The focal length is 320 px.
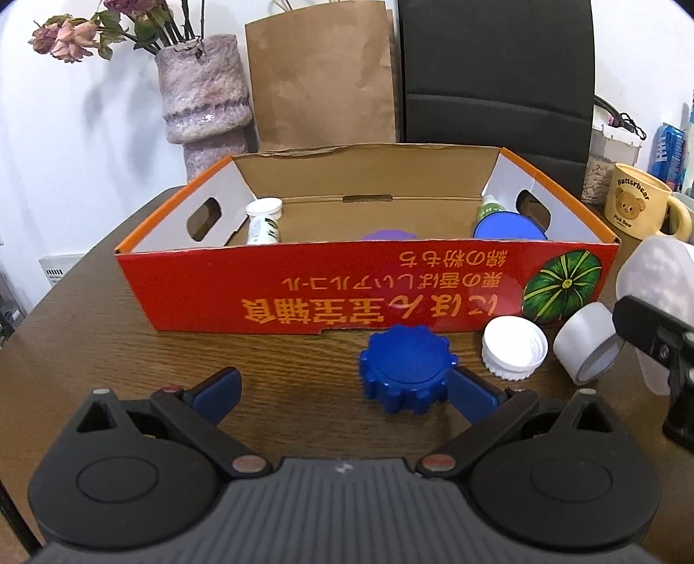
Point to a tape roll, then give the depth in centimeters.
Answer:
(588, 349), 13.5 centimeters

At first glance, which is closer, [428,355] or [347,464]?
[347,464]

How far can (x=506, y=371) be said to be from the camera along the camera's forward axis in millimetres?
164

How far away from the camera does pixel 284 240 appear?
31.8cm

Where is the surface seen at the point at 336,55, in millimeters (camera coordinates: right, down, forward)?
(-11, -310, 346)

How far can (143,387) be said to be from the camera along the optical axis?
0.587ft

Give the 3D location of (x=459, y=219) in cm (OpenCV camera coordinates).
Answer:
(12.4, -7.7, 33.2)

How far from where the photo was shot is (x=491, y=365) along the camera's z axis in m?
0.17

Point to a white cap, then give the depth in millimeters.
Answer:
(515,349), 167 millimeters

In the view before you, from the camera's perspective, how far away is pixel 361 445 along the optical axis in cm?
14.8

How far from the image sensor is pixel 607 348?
0.14 metres

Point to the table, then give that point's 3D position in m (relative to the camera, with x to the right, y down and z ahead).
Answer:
(87, 347), at (-0.220, 0.049, 0.209)

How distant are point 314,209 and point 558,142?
1.086 ft

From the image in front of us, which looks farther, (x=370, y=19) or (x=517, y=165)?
(x=370, y=19)

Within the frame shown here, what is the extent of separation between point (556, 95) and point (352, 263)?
1.203 feet

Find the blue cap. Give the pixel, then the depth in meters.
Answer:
(406, 374), 0.159 meters

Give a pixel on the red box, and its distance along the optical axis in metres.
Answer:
[304,300], 0.188 metres

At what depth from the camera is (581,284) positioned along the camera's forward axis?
0.17 meters

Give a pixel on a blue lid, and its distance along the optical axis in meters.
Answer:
(510, 226), 0.224 meters

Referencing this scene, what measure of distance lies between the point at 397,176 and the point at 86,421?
1.215 feet

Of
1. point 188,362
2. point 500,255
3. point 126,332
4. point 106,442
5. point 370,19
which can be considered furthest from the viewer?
point 370,19

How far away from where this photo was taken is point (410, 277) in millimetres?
173

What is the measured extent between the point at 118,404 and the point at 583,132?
50.4 centimetres
